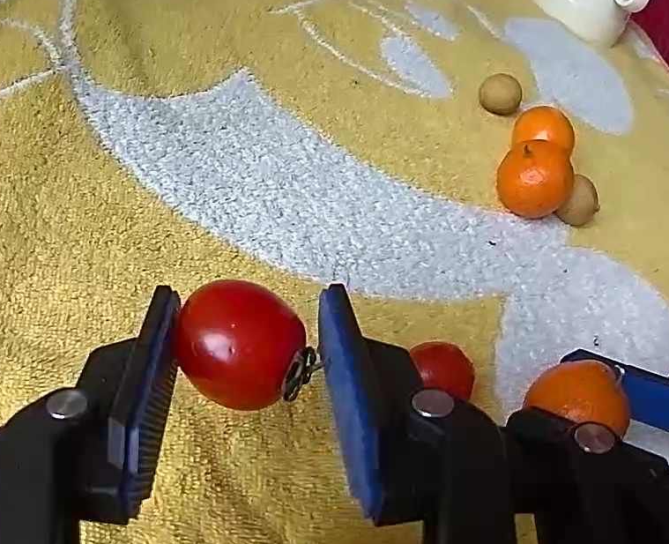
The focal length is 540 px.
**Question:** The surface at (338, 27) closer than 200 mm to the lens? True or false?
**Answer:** false

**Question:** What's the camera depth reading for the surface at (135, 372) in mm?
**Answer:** 89

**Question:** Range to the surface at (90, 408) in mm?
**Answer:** 79

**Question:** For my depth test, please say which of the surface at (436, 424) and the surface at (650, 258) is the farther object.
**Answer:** surface at (650, 258)

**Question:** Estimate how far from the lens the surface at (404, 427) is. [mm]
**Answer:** 85

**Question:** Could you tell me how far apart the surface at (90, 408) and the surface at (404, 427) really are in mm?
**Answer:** 50

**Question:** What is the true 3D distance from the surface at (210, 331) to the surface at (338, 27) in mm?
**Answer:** 259

